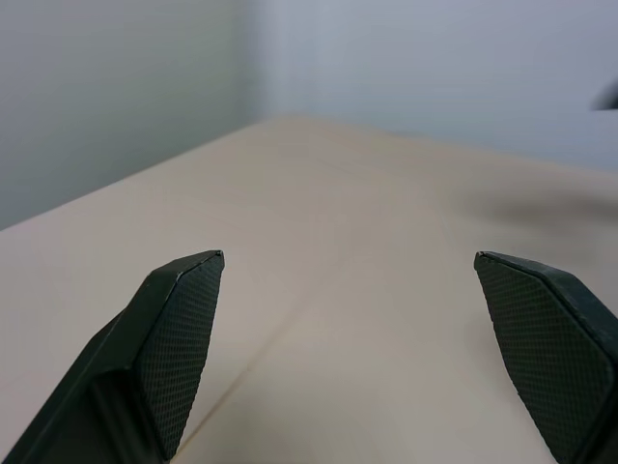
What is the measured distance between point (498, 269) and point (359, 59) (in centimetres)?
88.8

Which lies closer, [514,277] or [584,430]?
[584,430]

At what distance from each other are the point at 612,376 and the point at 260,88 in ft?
3.402

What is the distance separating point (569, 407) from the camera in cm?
6.6

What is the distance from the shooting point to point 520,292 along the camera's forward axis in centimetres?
8.0

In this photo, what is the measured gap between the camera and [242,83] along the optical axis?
943 millimetres

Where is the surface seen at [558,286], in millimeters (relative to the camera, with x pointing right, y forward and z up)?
(47, 71, -10)

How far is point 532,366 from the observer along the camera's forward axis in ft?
0.249

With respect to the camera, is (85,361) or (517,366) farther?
(517,366)

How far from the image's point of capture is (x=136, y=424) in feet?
0.199

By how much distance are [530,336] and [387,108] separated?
89.4 cm

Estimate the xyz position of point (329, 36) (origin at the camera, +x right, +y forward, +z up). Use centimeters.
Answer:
(4.7, 87.8, 45.8)

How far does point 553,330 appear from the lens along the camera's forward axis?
69 mm

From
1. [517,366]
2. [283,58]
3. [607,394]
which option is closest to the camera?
[607,394]

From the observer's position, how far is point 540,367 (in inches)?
2.89

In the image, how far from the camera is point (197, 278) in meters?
0.083

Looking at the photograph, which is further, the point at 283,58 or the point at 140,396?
the point at 283,58

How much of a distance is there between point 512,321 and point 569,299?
0.018 meters

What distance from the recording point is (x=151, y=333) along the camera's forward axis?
0.062 m

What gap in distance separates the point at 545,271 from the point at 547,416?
2.8cm

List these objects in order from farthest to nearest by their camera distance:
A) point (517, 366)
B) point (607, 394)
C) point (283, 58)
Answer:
point (283, 58)
point (517, 366)
point (607, 394)

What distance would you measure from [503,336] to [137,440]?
0.079m

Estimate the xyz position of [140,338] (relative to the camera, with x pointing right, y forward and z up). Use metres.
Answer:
(-0.027, 0.060, -0.017)
